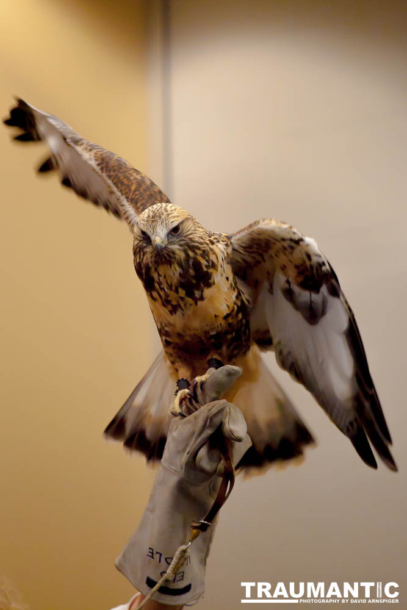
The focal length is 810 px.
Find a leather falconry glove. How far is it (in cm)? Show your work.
Location: (185, 493)
Opposite edges: (154, 598), (227, 365)
Size in pixels = sqrt((227 - 154)^2 + (598 - 365)^2) = 244 px
Actual size ≈ 31.0 cm
Depth = focal length * actual size / size in pixels = 810 * 31.0 / 244 = 102.9 cm
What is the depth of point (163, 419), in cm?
120.8
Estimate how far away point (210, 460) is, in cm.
102.1
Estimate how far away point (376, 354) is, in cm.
144.8
